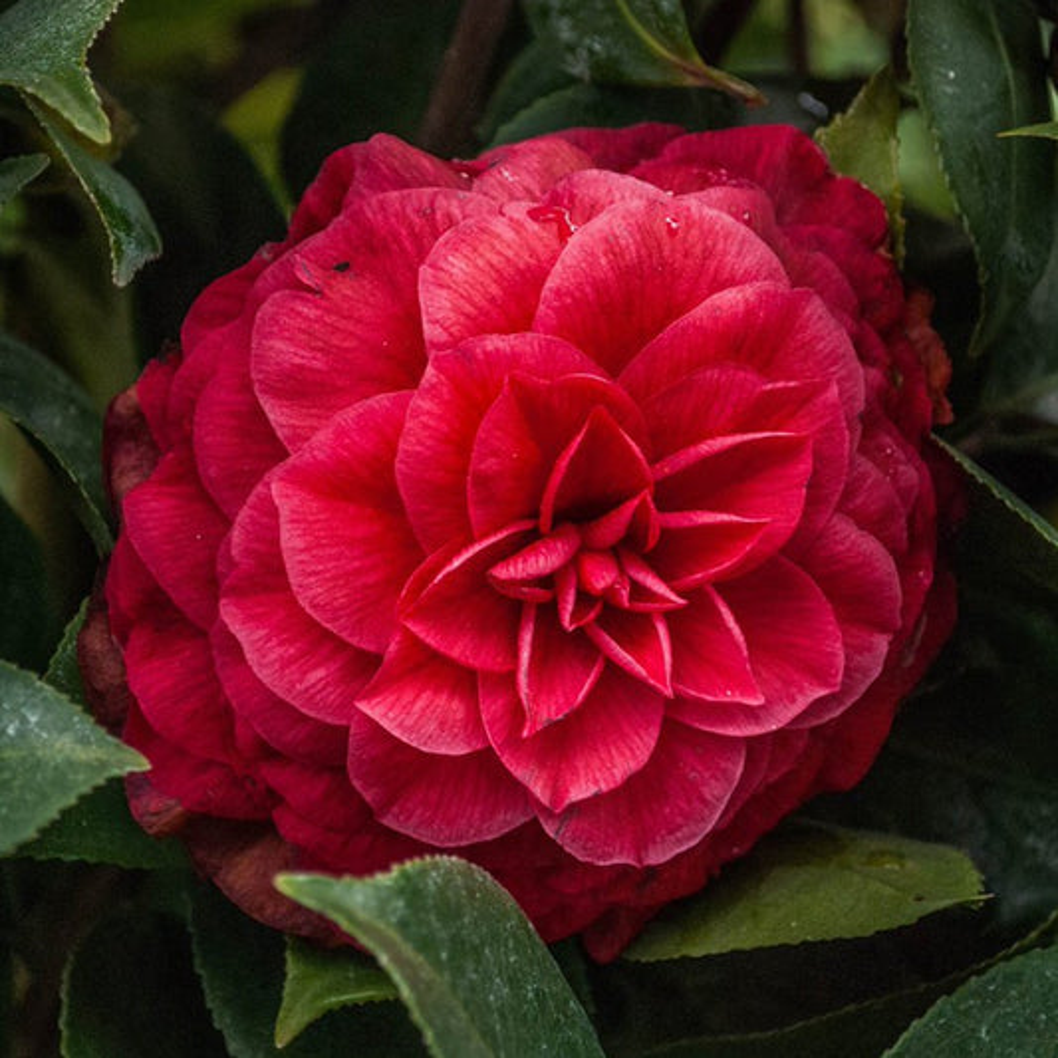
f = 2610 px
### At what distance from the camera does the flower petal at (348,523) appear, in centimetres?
27.4 cm.

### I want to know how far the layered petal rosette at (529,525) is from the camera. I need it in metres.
0.277 m.

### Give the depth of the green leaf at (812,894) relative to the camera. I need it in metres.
0.300 m.

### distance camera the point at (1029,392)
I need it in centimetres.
33.9 cm.

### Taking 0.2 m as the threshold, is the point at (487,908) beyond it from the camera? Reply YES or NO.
YES.

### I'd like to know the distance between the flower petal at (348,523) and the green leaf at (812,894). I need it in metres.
0.072 m.

